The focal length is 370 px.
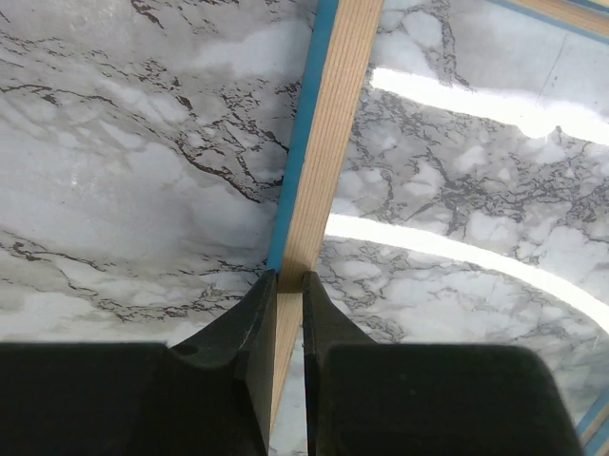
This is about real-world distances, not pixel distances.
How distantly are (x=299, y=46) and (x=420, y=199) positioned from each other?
8.6cm

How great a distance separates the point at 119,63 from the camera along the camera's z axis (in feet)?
0.381

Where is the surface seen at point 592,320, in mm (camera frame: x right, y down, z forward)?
(202, 62, 261)

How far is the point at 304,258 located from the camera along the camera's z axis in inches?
6.10

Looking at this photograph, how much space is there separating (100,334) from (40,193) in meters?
0.066

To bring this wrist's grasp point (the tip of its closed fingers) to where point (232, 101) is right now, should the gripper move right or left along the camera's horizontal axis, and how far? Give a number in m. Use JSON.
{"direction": "left", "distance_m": 0.020}

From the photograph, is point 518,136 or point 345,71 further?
point 518,136

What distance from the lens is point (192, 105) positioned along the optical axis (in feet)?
0.419

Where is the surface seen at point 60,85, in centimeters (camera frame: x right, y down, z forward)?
(-7.7, -4.6, 11.5)

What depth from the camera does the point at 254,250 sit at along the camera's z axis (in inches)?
6.31

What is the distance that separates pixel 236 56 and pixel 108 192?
0.066m

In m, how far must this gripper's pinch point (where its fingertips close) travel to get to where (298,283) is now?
0.010

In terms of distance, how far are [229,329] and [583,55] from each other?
18.6cm

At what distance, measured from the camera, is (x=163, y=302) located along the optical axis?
0.160 meters

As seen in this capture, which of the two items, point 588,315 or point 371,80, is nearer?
point 371,80

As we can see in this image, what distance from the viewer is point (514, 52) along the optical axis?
5.95 inches

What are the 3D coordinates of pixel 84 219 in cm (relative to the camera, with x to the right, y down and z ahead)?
(-8.2, -0.5, 13.5)

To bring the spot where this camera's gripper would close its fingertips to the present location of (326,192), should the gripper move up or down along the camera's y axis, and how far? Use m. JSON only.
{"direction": "up", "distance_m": 0.035}

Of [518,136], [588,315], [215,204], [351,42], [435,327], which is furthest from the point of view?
[588,315]

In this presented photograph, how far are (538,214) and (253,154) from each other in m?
0.156

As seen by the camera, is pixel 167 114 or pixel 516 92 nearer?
pixel 167 114

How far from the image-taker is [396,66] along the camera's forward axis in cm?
14.1

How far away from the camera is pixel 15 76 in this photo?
0.111 m

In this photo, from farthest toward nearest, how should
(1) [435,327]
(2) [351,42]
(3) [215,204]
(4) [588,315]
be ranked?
1. (4) [588,315]
2. (1) [435,327]
3. (3) [215,204]
4. (2) [351,42]

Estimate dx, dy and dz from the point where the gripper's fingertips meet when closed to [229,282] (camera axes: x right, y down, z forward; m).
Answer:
(-0.028, 0.003, 0.015)

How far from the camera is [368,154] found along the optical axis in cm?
15.4

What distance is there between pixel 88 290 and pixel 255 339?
9.8cm
